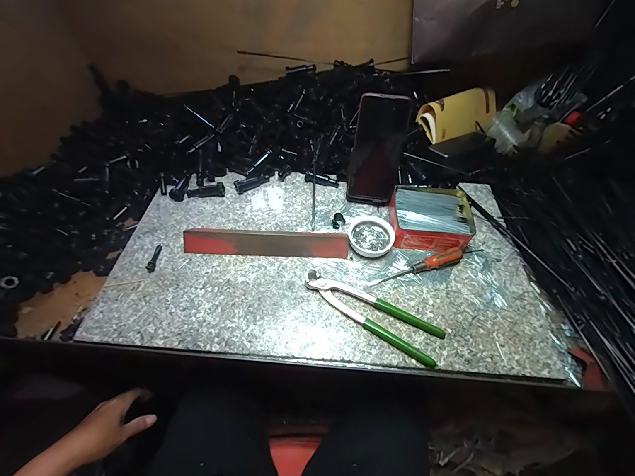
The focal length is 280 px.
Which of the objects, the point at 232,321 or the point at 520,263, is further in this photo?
the point at 520,263

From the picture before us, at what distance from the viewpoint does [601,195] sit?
44.5 cm

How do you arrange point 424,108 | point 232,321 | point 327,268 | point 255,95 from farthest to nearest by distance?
point 255,95, point 424,108, point 327,268, point 232,321

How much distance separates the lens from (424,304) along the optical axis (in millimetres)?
410

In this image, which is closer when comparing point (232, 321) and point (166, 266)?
point (232, 321)

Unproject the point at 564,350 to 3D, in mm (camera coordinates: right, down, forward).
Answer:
(348, 159, 396)

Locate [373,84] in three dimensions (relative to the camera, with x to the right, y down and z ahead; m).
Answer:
(0.117, -0.322, 0.591)

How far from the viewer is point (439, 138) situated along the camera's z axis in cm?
54.7

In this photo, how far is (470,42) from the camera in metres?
0.487

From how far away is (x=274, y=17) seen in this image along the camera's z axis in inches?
23.28

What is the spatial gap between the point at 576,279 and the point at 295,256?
16.81 inches

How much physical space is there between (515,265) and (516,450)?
1.751 ft

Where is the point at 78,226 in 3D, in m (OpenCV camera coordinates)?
(-0.423, -0.020, 0.498)

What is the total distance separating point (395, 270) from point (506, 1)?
46.2cm

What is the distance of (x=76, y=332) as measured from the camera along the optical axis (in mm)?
382

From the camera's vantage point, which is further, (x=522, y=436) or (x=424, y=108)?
(x=522, y=436)

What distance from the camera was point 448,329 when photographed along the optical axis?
0.388m

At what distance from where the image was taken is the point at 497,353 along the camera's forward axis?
37.0 cm

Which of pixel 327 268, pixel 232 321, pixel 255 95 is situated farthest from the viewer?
pixel 255 95

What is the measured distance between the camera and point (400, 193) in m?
0.488

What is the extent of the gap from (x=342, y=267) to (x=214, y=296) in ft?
0.648

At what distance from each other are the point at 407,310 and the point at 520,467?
631mm

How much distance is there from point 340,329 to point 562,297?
0.347 meters
